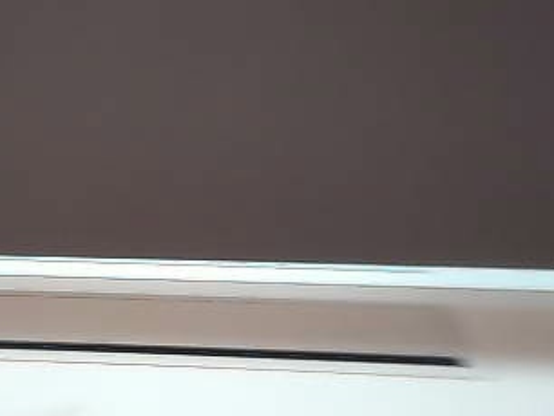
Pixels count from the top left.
Question: How far is pixel <167, 125> from me, looking through this camera, in m?
Answer: approx. 0.634 m

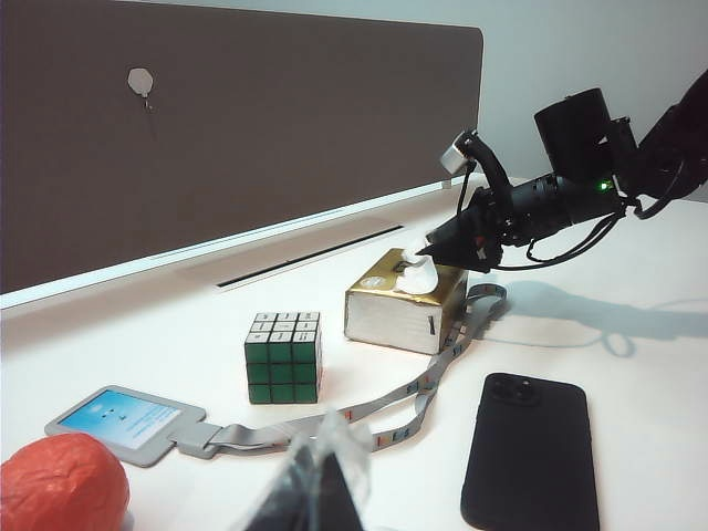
Question: How far is pixel <287, 242> from me, looking through this camera, in m?
Answer: approx. 0.822 m

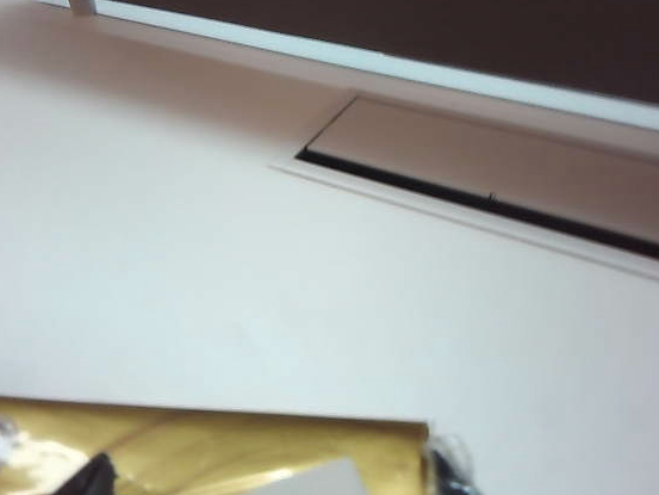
Question: How far is pixel <422, 364> from me, looking through this camera, in m?
Answer: approx. 0.224 m

